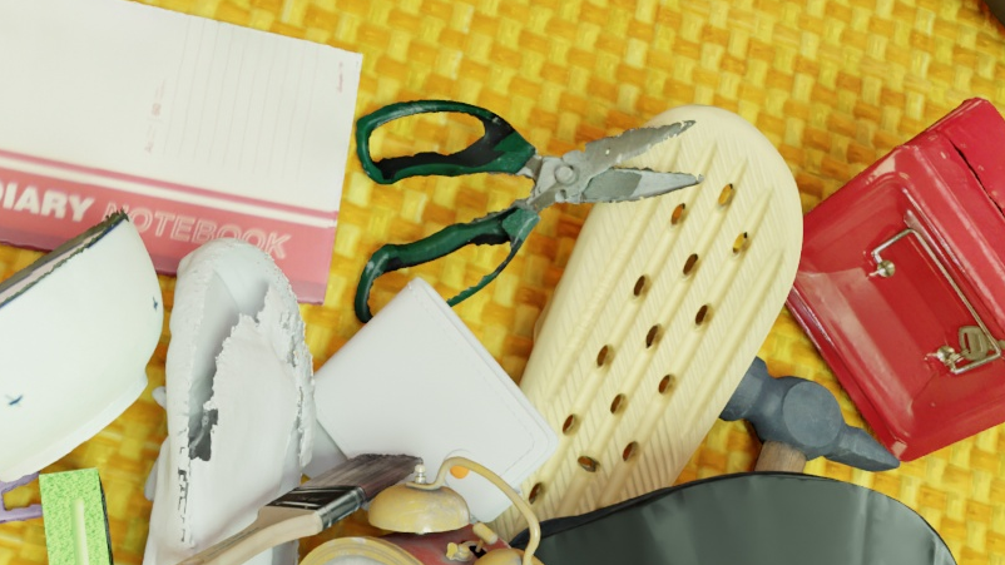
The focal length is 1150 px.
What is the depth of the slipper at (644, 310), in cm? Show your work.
Edge pixels: (744, 118), (544, 518)
True size across the view: about 24.0 cm
Apparent size = sqrt((744 - 544)^2 + (518 - 118)^2) = 447 px
Distance from the camera = focal length * true size / apparent size = 1150 * 24.0 / 447 = 61.7 cm
